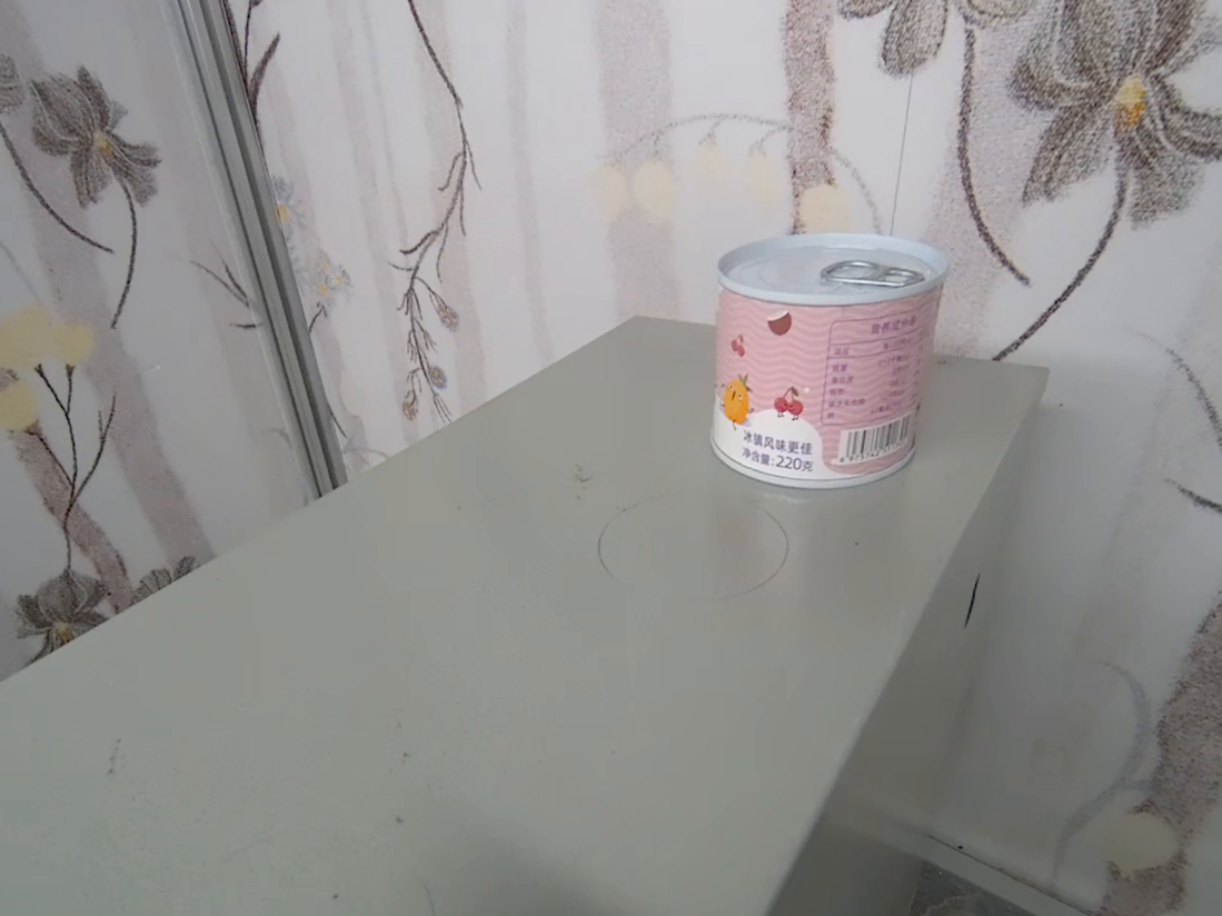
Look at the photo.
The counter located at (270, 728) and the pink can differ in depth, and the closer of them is the counter.
